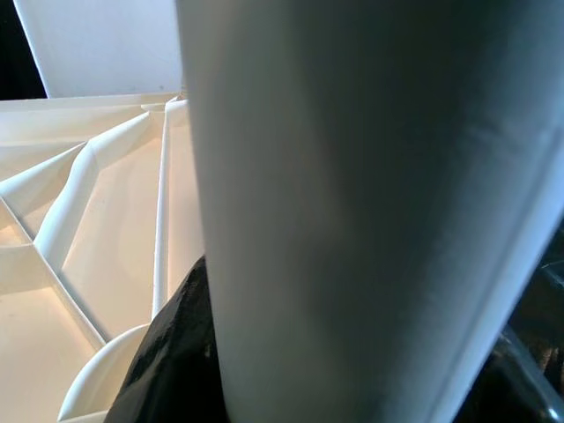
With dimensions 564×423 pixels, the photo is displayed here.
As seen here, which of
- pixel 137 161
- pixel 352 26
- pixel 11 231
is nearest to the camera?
pixel 352 26

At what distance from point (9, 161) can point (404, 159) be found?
363 millimetres

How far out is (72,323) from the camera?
165mm

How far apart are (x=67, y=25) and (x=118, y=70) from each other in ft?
0.287

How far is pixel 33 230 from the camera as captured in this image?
9.01 inches

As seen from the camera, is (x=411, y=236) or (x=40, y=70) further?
(x=40, y=70)

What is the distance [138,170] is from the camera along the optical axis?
0.299 m

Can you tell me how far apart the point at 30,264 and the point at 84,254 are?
2.7 centimetres

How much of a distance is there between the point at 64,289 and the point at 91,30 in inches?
19.26

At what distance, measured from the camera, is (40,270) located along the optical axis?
19.3 cm

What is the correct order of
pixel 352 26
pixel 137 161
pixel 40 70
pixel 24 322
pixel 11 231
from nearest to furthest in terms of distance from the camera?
pixel 352 26, pixel 24 322, pixel 11 231, pixel 137 161, pixel 40 70

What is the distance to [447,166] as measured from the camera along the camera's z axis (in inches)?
1.71

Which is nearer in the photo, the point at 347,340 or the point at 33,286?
the point at 347,340

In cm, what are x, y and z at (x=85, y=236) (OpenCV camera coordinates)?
(-12.5, 1.9, 22.3)

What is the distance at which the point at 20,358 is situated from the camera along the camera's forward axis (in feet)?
0.499

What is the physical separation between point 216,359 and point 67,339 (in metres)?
0.132

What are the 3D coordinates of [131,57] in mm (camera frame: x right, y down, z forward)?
(-234, -231, 545)

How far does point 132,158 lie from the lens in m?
0.318

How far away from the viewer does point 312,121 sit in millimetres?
44

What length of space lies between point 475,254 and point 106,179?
294 millimetres

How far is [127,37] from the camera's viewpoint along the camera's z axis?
532 millimetres

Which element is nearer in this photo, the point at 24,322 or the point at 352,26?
the point at 352,26

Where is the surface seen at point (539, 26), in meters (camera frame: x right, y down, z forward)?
(0.029, -0.020, 0.040)
